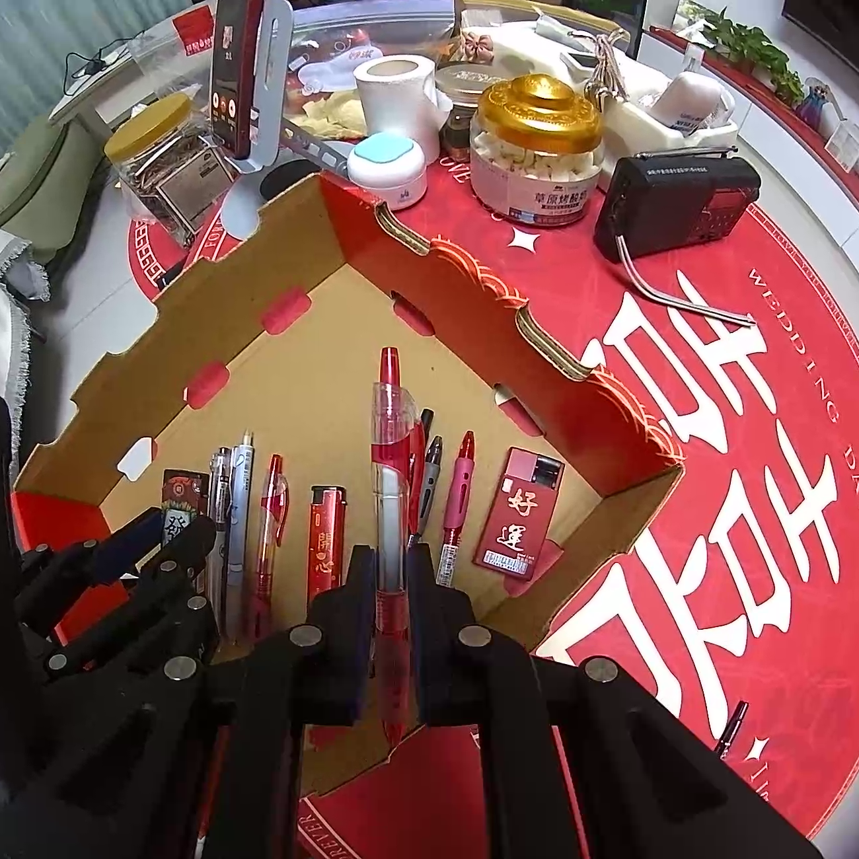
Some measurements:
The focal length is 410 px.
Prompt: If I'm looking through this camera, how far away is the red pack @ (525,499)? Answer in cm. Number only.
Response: 21.2

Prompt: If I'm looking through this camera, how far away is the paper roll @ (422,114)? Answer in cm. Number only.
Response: 24.2

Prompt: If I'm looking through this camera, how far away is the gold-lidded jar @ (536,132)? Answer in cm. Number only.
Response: 19.0

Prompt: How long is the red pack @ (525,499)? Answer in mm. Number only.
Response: 67

